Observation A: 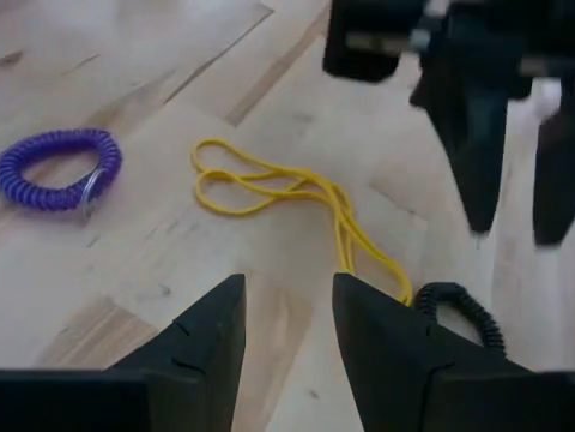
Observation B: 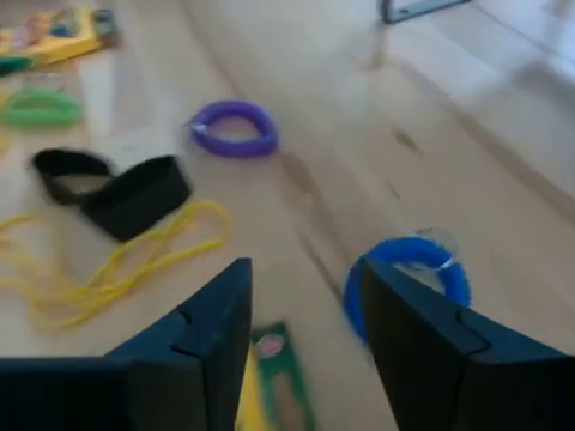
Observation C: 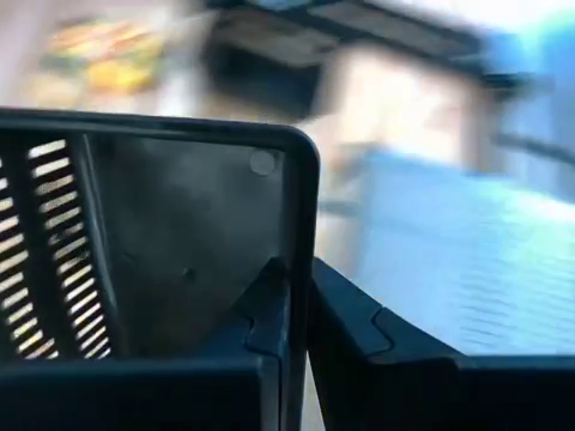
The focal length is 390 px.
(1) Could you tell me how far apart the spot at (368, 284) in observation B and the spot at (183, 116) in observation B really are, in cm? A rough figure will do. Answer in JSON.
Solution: {"estimate_cm": 20}
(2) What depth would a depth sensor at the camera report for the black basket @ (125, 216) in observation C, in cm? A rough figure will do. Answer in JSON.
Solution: {"estimate_cm": 16}
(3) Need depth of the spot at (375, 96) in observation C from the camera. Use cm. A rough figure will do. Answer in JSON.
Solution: {"estimate_cm": 52}
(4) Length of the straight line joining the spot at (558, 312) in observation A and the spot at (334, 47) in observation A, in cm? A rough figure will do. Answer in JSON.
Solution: {"estimate_cm": 20}
